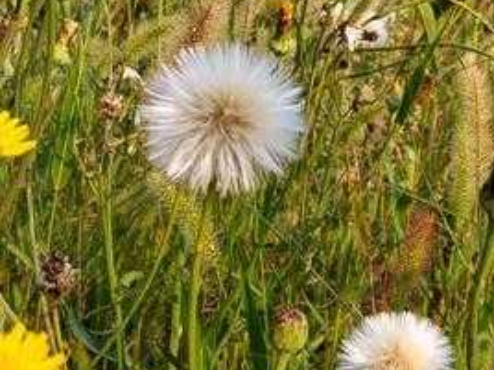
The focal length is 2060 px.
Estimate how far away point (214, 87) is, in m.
0.487
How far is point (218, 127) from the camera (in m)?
0.483
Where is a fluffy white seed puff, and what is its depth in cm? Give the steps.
Pixel: (222, 118)
Edges: (141, 122), (303, 113)
Size in the image = sqrt((303 - 141)**2 + (122 - 113)**2) = 162 px
Real size ~ 3.8 cm
Depth = focal length * real size / size in the image = 2060 * 3.8 / 162 = 48.3 cm
